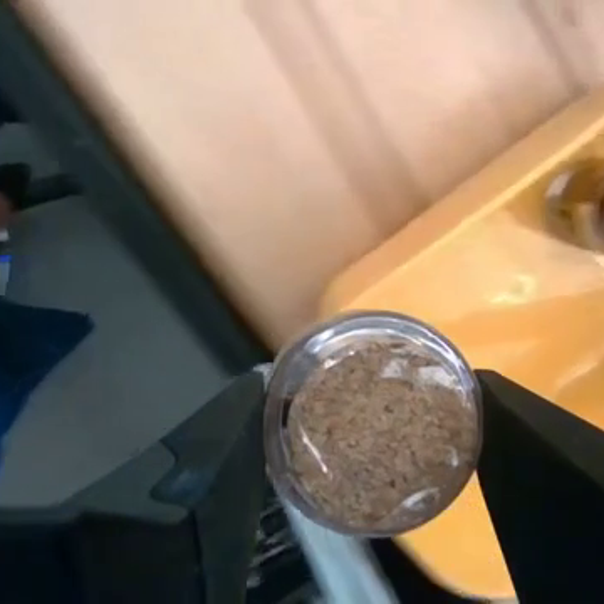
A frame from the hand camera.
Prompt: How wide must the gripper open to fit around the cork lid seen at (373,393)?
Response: About 3.6 cm.

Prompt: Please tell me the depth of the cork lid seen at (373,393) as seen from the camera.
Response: It's roughly 9.1 cm from the lens.

